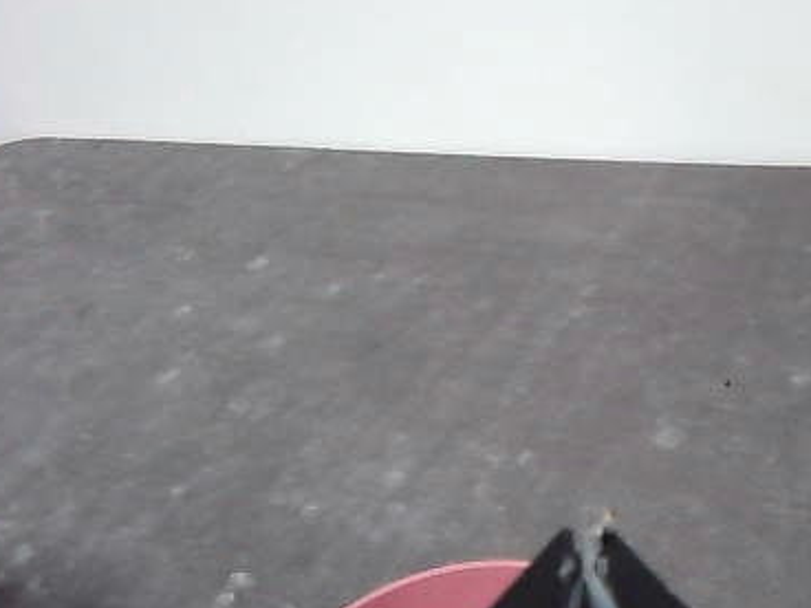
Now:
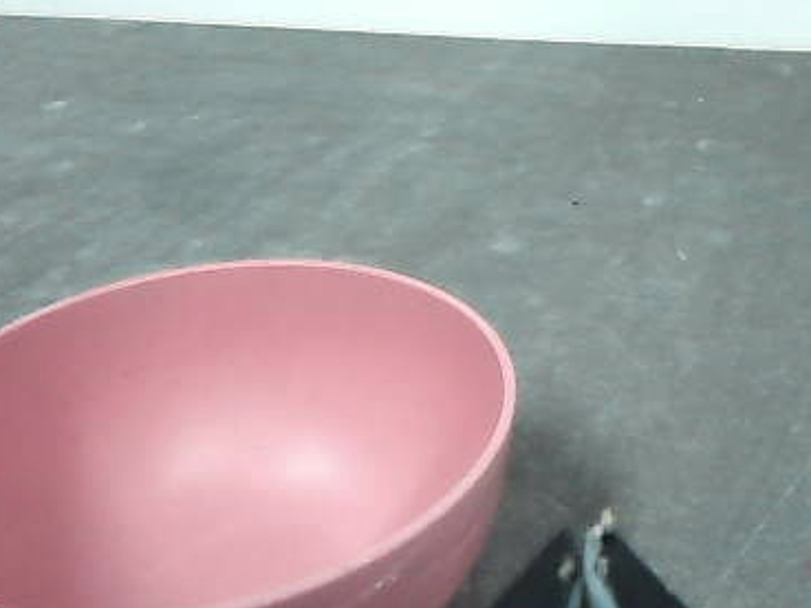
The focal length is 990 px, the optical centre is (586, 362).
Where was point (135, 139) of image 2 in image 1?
[332, 306]
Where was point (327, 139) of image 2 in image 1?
[497, 303]
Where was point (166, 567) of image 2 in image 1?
out of view
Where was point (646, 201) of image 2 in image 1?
[795, 380]
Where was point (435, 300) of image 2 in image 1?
out of view
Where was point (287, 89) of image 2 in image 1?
[456, 236]
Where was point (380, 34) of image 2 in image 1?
[532, 159]
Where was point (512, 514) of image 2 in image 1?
out of view
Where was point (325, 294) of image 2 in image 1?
hidden
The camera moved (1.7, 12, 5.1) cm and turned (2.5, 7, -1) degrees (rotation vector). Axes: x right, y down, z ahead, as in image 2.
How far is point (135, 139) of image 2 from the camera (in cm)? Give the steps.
Match in image 1: (332, 306)
Lens distortion: small
Without the rotation = (332, 306) rotated by (-2.5, -7, 1) degrees = (199, 342)
Parallax in y = 342 - 139 = 203 px
Pixels from centre = 342 - 362 = -20 px
Depth = (focal length · move down - pixels from centre · move ahead) / parallax = (990 · 12 - (-20) · 5.1) / 203 = (11880 - (-102)) / 203 = 11982 / 203 = 59.0 cm
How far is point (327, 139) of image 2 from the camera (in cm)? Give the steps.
Match in image 1: (497, 303)
Lens distortion: small
Without the rotation = (497, 303) rotated by (-2.5, -7, 1) degrees = (374, 343)
Parallax in y = 343 - 139 = 204 px
Pixels from centre = 343 - 362 = -19 px
Depth = (focal length · move down - pixels from centre · move ahead) / parallax = (990 · 12 - (-19) · 5.1) / 204 = (11880 - (-96.9)) / 204 = 11976.9 / 204 = 58.7 cm
